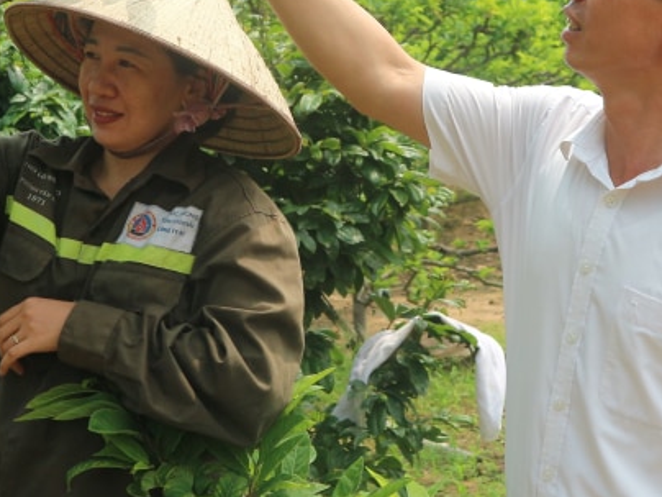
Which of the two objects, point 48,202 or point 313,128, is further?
point 313,128

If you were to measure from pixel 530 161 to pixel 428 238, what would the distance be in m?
2.19

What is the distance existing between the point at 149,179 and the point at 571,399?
71 cm

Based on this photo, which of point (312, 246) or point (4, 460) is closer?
point (4, 460)

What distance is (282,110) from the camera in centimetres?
204

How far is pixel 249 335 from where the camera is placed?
6.14 ft

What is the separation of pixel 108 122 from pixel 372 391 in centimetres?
188

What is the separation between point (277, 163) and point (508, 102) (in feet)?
5.94

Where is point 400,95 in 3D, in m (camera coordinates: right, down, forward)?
(0.09, -0.20, 1.83)

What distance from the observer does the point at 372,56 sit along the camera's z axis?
5.96 feet

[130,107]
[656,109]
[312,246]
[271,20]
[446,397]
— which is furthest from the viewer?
[446,397]

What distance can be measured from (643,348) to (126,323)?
2.21 ft

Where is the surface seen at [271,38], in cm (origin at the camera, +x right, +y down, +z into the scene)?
(-18, -63, 413)

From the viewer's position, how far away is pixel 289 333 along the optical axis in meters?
1.94

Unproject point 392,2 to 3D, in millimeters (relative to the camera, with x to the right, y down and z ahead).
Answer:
(360, -1441, 8083)

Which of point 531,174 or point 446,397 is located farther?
point 446,397

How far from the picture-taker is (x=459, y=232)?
10313 millimetres

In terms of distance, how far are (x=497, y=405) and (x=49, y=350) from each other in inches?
38.1

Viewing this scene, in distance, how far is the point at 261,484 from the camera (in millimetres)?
1865

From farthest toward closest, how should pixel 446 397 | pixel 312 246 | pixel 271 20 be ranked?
pixel 446 397, pixel 271 20, pixel 312 246

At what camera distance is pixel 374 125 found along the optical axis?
142 inches

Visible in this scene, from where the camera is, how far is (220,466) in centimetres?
188

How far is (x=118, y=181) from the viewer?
6.71ft
